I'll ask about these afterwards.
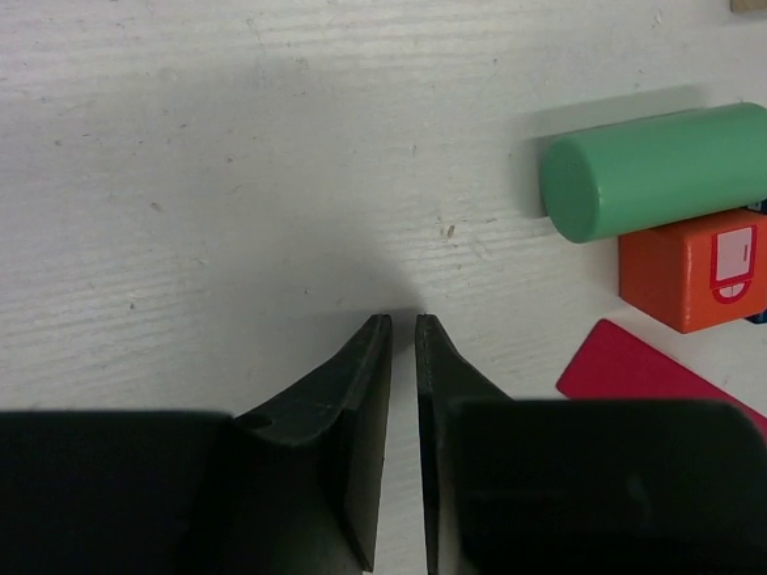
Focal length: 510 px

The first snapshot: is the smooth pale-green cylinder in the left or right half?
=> right
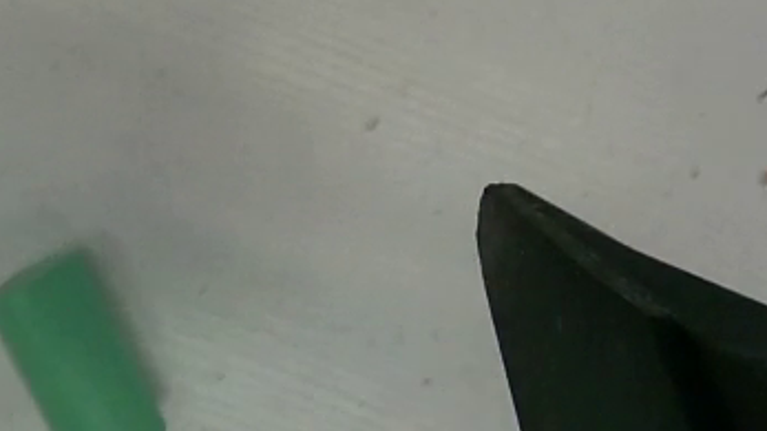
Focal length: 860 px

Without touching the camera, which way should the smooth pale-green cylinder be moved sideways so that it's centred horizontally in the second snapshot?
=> right
